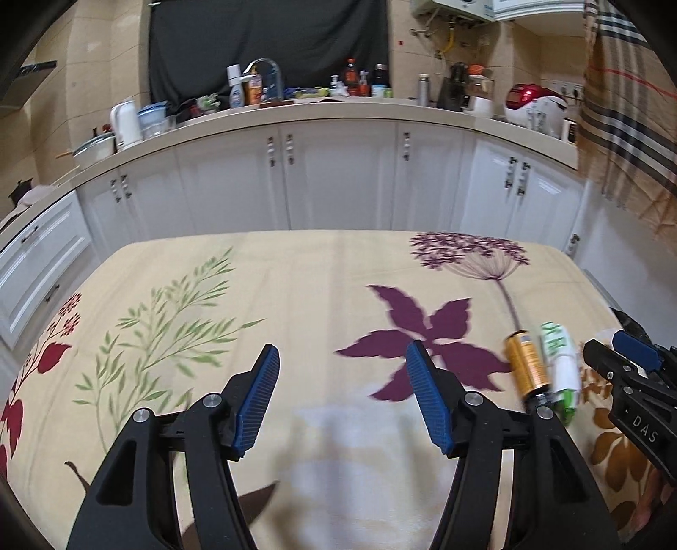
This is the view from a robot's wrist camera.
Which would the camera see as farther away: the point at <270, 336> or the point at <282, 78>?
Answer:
the point at <282, 78>
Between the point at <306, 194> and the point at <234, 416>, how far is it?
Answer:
around 1.002 m
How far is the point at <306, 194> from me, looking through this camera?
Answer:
around 0.984 m
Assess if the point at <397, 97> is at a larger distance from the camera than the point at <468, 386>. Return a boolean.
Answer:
true
